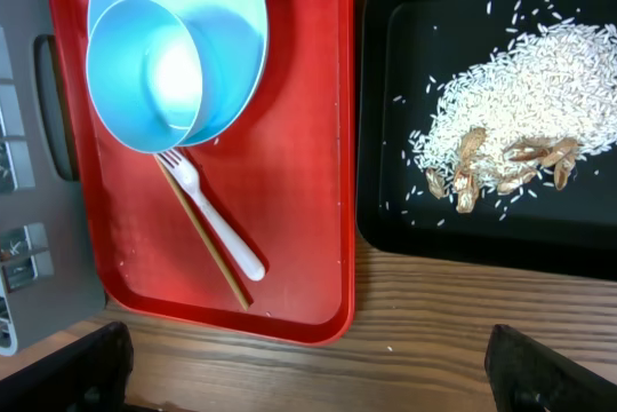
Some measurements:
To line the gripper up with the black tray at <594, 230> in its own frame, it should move 0.20 m to the right and 0.05 m down.
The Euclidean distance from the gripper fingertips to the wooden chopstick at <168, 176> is 0.31 m.
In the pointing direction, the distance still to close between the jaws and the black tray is 0.15 m.
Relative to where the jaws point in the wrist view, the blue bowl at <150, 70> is 0.04 m up.
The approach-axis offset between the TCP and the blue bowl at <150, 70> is 0.30 m.
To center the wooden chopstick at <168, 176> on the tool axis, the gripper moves 0.14 m to the left and 0.06 m down.
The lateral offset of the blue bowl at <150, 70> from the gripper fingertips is 0.15 m to the left.
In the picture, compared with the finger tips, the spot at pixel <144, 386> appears lower.
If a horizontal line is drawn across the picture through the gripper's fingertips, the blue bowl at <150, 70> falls above it.
